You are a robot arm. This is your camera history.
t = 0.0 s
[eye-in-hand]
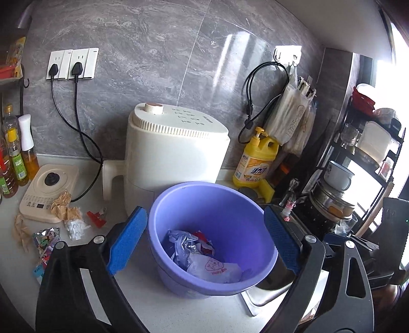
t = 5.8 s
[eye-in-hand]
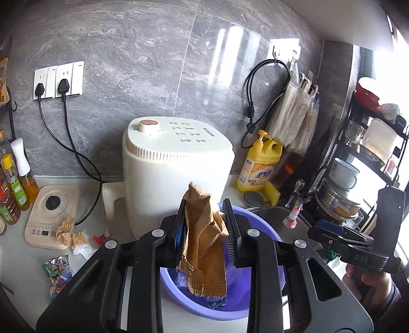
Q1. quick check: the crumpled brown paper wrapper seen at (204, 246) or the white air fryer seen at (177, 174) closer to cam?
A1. the crumpled brown paper wrapper

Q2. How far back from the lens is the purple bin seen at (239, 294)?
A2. roughly 22cm

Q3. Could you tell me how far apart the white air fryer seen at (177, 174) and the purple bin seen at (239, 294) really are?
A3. roughly 25cm

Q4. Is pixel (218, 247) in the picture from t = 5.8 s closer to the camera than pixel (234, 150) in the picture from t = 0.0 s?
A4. yes

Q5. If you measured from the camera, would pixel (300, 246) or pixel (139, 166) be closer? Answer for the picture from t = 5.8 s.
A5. pixel (300, 246)

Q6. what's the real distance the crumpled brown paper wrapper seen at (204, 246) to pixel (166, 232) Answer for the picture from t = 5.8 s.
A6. roughly 2cm

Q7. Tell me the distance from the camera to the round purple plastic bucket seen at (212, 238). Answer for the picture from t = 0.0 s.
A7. roughly 31cm

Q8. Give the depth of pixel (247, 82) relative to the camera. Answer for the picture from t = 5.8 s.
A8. roughly 42cm

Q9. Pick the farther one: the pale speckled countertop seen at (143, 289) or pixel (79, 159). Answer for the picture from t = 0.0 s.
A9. pixel (79, 159)

